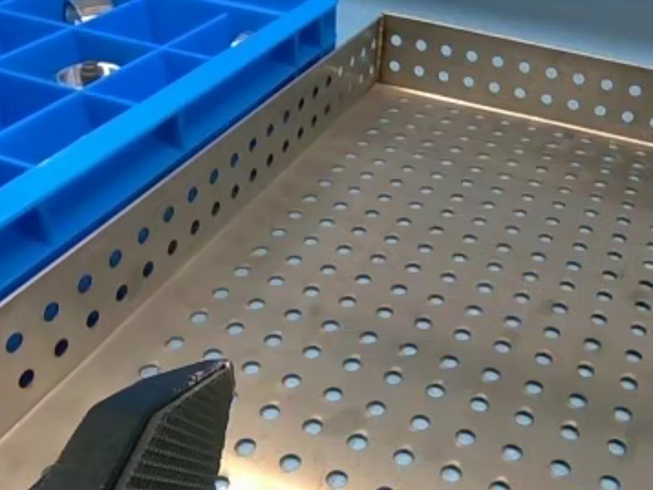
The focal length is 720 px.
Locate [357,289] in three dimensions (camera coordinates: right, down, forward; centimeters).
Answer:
(1.3, 1.8, 29.6)

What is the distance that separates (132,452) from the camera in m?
0.072

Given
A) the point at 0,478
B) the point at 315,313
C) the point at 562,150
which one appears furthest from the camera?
the point at 562,150

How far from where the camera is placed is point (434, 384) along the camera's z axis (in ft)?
0.826

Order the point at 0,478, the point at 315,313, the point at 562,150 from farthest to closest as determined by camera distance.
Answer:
the point at 562,150 > the point at 315,313 > the point at 0,478

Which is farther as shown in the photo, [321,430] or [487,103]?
[487,103]

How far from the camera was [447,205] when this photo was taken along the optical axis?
348mm

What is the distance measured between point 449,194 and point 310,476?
0.179 metres

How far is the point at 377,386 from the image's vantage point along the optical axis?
0.825 feet

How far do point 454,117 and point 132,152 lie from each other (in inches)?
8.31

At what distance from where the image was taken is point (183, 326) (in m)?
0.278

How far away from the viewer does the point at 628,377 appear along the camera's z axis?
0.253 meters

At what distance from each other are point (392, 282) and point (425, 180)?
0.086 meters

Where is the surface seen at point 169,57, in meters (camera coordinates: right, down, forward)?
(-0.077, -0.092, 0.375)

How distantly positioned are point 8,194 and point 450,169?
21.7 centimetres

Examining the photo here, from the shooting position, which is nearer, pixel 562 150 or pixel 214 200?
pixel 214 200

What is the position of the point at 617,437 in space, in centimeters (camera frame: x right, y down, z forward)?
(9.7, 6.4, 23.0)

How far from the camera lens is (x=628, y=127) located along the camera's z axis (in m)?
0.411

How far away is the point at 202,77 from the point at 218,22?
0.109 metres

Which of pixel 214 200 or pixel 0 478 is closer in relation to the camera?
pixel 0 478

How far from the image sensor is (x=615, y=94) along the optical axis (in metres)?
0.405

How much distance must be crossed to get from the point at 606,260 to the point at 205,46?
0.792 feet

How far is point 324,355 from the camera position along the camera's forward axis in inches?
10.40
